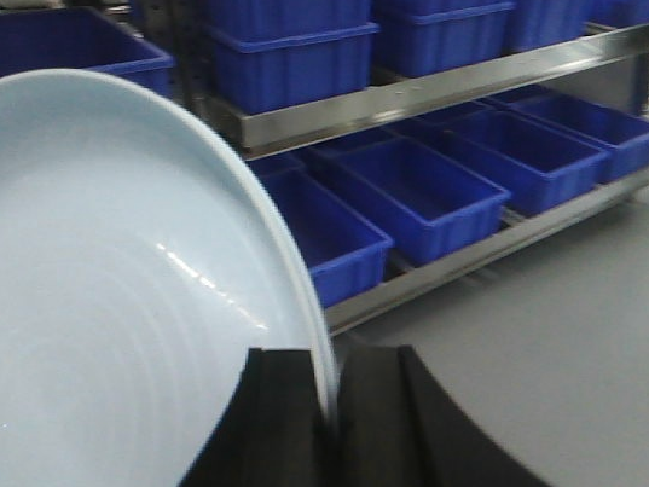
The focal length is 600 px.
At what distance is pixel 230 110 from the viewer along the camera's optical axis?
1336mm

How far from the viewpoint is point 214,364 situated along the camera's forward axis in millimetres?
162

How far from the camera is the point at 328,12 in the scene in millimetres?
1297

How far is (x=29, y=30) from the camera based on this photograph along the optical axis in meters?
1.47

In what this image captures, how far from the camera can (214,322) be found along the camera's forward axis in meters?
0.16

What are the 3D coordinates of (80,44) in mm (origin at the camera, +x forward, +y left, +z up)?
(1531, 625, 512)

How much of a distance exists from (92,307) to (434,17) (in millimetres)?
1473

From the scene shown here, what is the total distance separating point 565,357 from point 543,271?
0.49 meters

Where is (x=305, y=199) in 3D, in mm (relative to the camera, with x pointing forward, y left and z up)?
(1948, 64, 143)

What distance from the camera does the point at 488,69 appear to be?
5.508ft

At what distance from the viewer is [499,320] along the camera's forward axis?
6.099 feet

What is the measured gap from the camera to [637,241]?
225.9cm

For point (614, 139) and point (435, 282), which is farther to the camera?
point (614, 139)

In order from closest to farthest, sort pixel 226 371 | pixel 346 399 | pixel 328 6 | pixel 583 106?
pixel 346 399, pixel 226 371, pixel 328 6, pixel 583 106

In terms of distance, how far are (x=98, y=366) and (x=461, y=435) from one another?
0.12m

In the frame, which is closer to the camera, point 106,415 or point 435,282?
point 106,415

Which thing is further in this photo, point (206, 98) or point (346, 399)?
point (206, 98)

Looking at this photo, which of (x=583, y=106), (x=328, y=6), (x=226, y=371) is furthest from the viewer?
(x=583, y=106)

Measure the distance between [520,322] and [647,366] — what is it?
35.8cm

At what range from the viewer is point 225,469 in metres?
0.08

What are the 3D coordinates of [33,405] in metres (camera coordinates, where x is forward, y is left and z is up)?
(0.182, 0.087, -0.048)

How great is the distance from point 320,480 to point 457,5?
5.335 feet

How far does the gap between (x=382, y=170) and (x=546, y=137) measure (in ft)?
2.38
